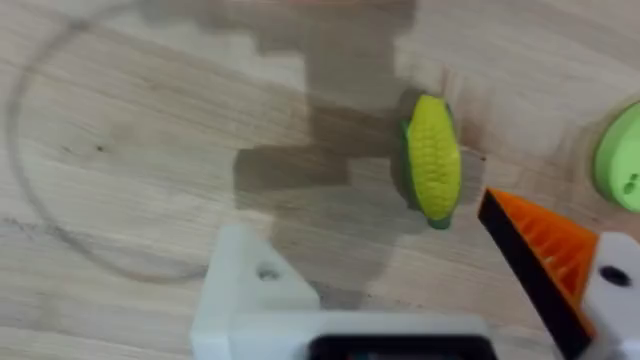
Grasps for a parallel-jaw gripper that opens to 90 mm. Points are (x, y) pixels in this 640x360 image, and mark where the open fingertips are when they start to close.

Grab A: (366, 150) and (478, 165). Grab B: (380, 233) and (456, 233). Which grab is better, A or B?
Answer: A

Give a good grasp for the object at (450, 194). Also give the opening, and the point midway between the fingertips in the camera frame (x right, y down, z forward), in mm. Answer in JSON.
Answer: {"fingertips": [[387, 167], [462, 152]], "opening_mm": 56, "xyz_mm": [77, -17, 260]}

